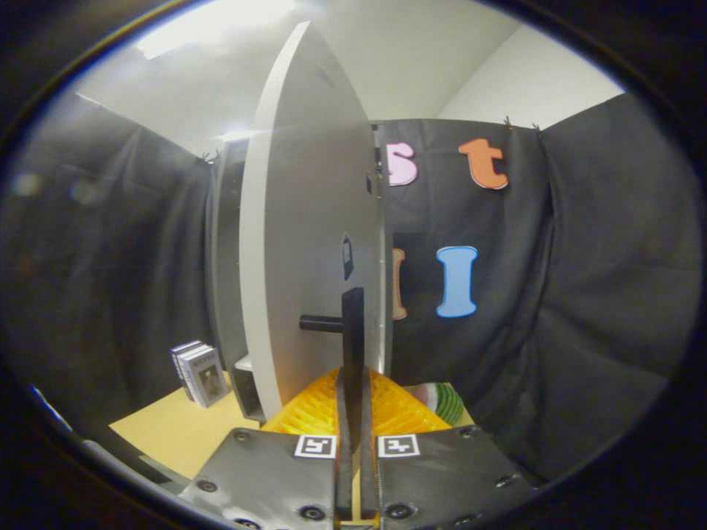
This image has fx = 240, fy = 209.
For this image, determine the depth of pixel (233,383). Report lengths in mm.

476 mm

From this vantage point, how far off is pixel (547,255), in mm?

664 mm

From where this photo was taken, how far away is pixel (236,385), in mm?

477 mm

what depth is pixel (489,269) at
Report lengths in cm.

75.9 cm

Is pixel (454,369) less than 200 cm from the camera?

Yep

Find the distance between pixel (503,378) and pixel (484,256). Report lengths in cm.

61.4 cm

